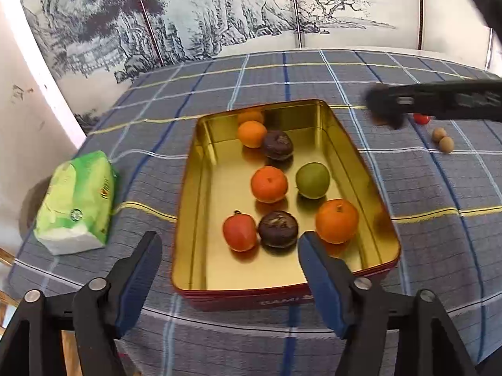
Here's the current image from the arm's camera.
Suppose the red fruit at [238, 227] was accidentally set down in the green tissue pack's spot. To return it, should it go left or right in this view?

right

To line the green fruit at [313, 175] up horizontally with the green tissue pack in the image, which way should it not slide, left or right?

right

